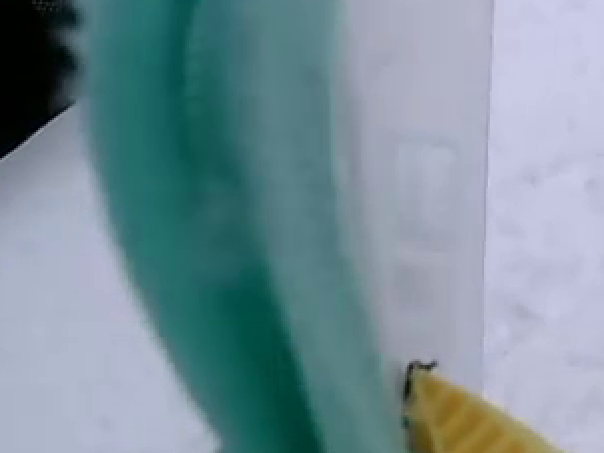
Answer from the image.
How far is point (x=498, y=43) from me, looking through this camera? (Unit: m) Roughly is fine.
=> Approximately 0.40 m.
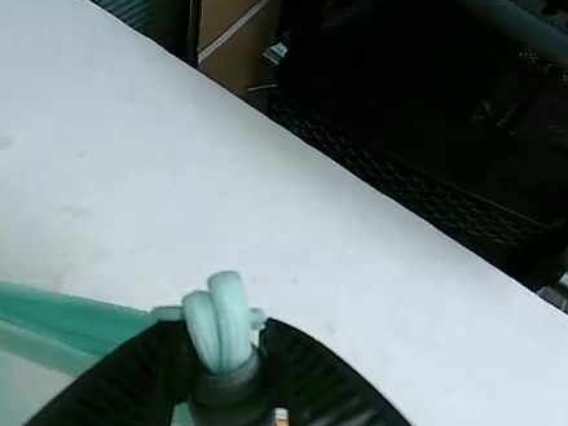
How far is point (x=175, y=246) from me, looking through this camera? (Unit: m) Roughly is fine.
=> Approximately 0.46 m.
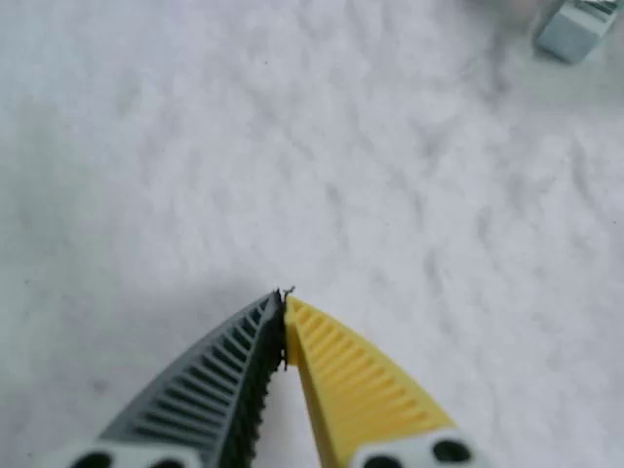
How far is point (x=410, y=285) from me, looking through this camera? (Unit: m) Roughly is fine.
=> Approximately 0.14 m.
